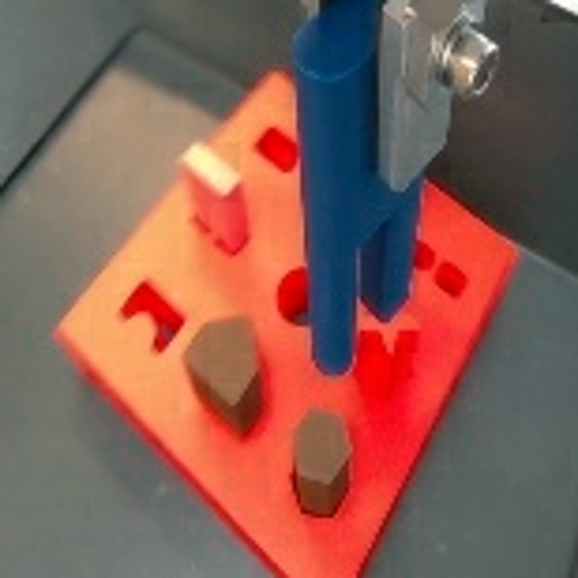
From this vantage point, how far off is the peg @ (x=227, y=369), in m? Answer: About 0.336 m.
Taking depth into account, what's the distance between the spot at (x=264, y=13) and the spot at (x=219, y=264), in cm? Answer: It's about 18.1 cm.
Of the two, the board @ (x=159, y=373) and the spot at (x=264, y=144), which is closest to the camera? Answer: The board @ (x=159, y=373) is the nearer one.
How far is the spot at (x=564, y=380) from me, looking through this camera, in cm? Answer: About 42.6 cm from the camera.
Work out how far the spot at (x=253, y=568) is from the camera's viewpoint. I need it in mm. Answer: It's about 394 mm away.
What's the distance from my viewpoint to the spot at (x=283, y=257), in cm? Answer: Maybe 42.1 cm.
